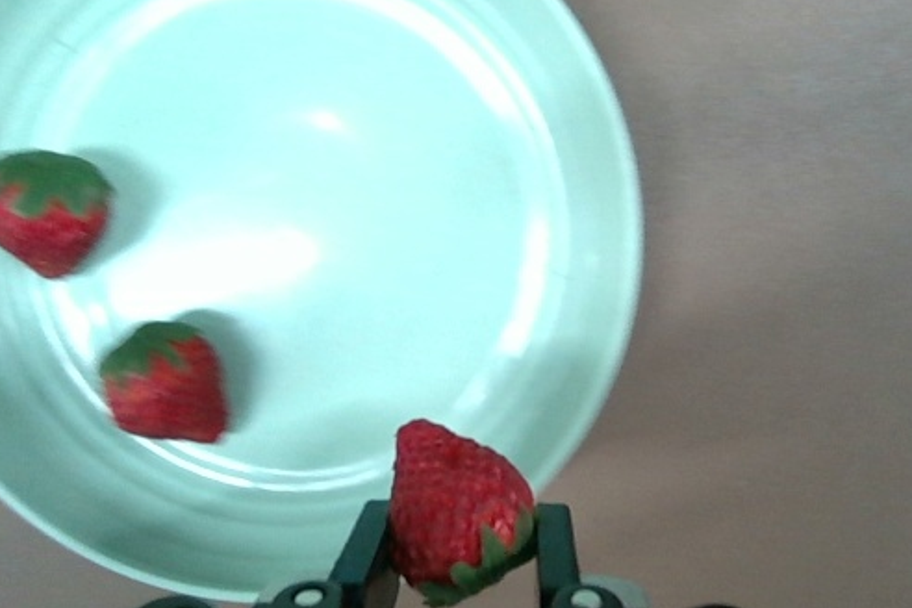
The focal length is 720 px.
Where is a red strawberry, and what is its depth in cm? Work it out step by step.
Position in the image: (41, 202)
Edges: (8, 249), (73, 157)
Size in pixels = √((73 - 8)² + (249 - 157)²) = 113 px
Real size ≈ 2.9 cm
Depth = focal length × real size / size in pixels = 720 × 2.9 / 113 = 18.5 cm
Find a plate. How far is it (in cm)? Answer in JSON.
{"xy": [349, 115], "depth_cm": 20.6}
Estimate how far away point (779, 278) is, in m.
0.219
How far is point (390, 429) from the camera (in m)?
0.215
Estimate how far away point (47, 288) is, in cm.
20.7
